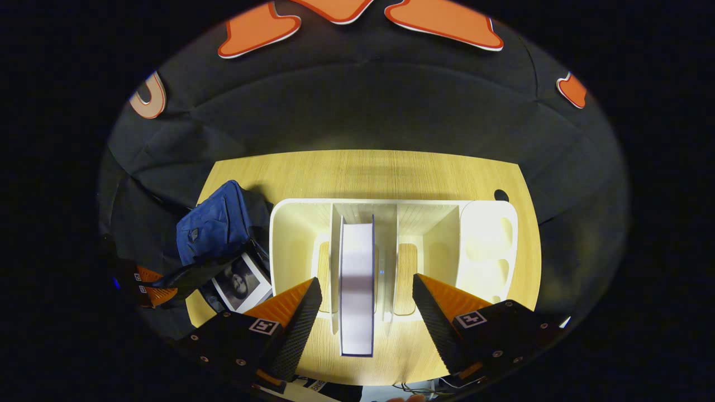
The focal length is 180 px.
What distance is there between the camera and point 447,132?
33.5 centimetres

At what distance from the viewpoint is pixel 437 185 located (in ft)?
1.288

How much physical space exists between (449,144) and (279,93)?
15.58 inches

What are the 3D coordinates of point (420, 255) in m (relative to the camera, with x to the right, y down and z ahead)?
(0.124, 0.113, 0.328)

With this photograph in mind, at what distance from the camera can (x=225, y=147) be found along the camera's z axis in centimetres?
38.8

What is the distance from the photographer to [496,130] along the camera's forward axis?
0.951ft

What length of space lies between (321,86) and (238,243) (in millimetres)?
356

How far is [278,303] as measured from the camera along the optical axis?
0.304 ft

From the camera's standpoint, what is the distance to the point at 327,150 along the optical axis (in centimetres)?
45.5

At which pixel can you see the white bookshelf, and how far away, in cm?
(291, 235), 27.0 cm

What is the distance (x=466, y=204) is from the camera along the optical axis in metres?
0.199

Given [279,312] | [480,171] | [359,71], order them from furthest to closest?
[480,171] → [359,71] → [279,312]

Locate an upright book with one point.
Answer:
(356, 301)

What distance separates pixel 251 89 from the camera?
197 mm

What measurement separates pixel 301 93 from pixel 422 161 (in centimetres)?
32.8

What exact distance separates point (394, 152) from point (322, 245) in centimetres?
31.0

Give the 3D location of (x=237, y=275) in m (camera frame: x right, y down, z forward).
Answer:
(-0.244, 0.160, 0.277)

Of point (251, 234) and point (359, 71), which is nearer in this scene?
point (359, 71)

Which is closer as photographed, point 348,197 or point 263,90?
point 263,90
